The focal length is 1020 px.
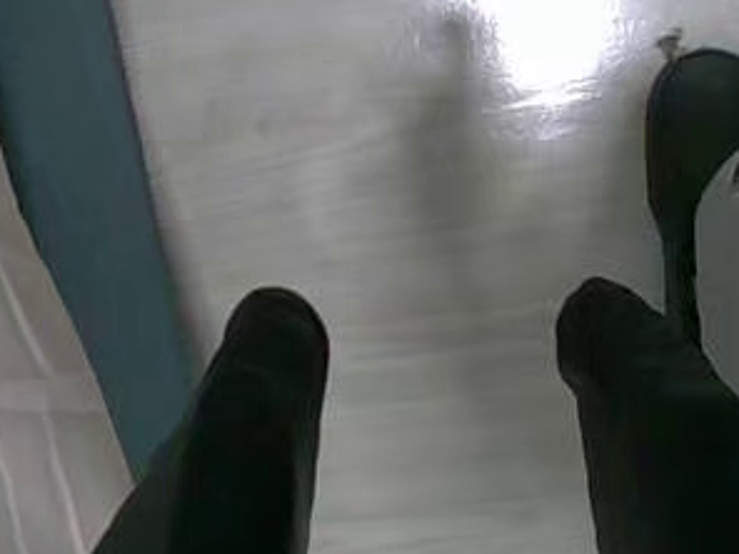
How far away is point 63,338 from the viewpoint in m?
0.44

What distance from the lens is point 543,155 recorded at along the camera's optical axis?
2.102 feet

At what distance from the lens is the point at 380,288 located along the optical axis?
687 mm

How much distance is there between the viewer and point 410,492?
0.73m

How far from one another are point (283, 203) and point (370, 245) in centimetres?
6.5

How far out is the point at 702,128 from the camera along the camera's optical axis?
0.59m

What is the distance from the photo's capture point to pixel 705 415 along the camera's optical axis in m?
0.08

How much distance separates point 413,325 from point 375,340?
0.03 metres

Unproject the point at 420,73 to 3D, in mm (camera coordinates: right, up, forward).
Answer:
(32, 129, 640)

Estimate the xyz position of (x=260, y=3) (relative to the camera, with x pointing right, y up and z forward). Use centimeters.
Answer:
(-7.1, 17.6, 64.6)

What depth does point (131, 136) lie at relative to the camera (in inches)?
24.11

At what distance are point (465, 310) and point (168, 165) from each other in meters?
0.22

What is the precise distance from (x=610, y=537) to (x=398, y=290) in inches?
23.63

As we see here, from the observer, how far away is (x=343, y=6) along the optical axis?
63.7 centimetres

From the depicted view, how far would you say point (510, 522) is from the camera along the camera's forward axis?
71.9cm

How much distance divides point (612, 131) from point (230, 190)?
0.25 metres

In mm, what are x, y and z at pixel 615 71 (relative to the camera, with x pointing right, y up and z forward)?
(150, 126, 618)
